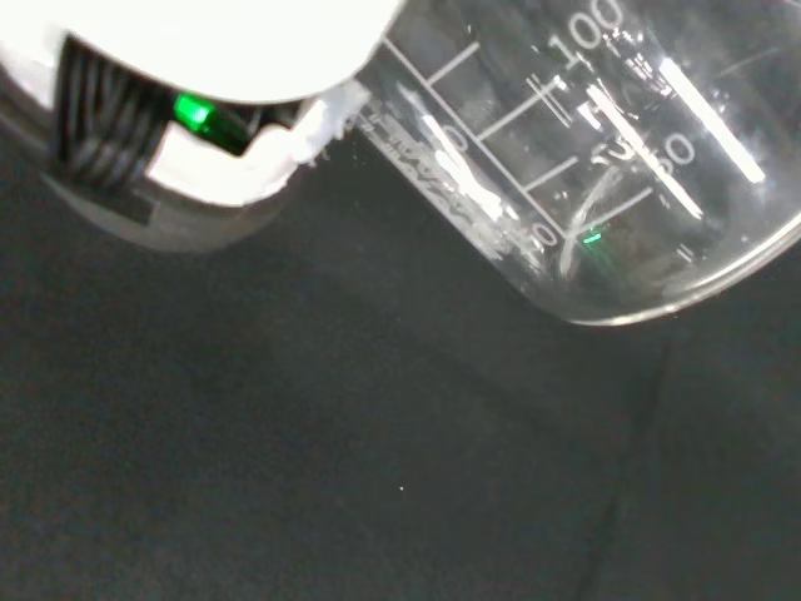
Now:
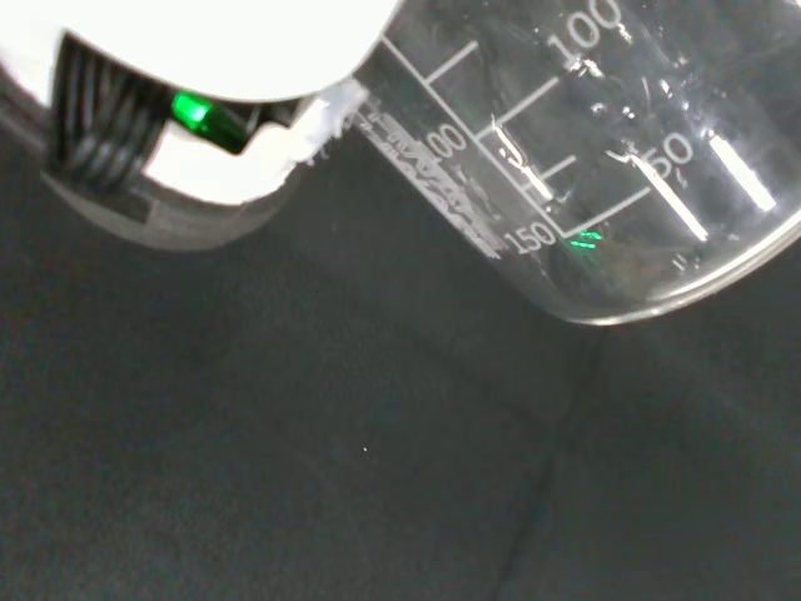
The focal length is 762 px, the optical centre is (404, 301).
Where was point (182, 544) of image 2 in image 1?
[200, 592]
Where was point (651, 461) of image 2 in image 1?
[730, 503]
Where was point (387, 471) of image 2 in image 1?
[427, 513]
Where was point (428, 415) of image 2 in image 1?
[471, 450]
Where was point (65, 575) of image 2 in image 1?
out of view
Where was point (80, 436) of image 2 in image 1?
[89, 474]
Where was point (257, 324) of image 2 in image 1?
[279, 353]
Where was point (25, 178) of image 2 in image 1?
[31, 202]
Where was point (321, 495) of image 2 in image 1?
[353, 539]
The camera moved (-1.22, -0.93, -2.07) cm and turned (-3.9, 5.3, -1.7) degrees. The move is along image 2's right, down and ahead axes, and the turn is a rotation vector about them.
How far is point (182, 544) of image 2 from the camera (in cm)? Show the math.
Same point in image 1: (200, 592)
Lens distortion: small
With the camera's turn undone = (200, 592) rotated by (3.9, -5.3, 1.7) degrees = (120, 534)
Shift in x = 120 - 182 = -62 px
Pixels from centre = 120 - 404 = -284 px
Depth = (focal length * move right - pixels from centre * move ahead) / shift = (762 * (-1.22) - (-284) * (-2.07)) / (-62) = (-929.64 - 587.88) / (-62) = -1517.52 / (-62) = 24.5 cm
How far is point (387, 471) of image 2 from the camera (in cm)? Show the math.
Same point in image 1: (427, 513)
Lens distortion: small
With the camera's turn undone = (427, 513) rotated by (3.9, -5.3, 1.7) degrees = (351, 458)
Shift in x = 351 - 387 = -36 px
Pixels from centre = 351 - 404 = -53 px
Depth = (focal length * move right - pixels from centre * move ahead) / shift = (762 * (-1.22) - (-53) * (-2.07)) / (-36) = (-929.64 - 109.71) / (-36) = -1039.35 / (-36) = 28.9 cm
